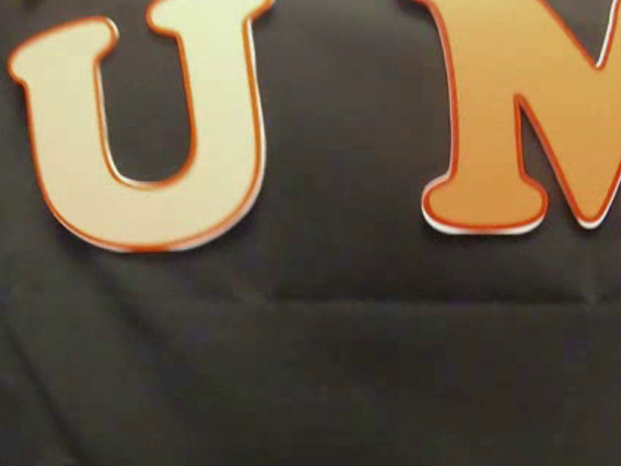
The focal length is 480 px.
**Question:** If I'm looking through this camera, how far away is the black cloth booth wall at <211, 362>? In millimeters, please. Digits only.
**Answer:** 502

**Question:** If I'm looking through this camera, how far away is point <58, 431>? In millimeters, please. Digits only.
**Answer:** 547

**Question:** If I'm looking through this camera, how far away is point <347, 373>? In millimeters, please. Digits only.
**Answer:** 484

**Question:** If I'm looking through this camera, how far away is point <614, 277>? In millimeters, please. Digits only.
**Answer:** 439

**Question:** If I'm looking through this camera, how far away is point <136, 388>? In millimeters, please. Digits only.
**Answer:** 518

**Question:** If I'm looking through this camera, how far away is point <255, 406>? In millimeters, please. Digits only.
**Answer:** 501

